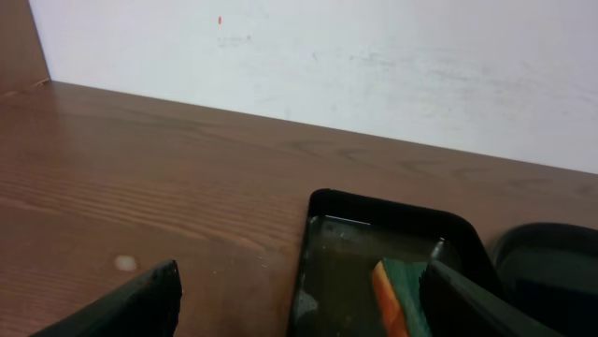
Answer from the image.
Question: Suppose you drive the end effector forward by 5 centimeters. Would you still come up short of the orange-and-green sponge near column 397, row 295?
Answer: Yes

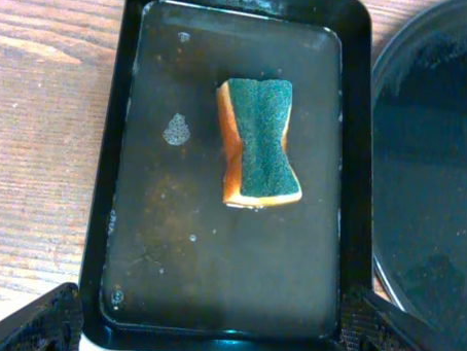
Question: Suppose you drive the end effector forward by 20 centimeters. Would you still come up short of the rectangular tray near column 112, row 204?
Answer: No

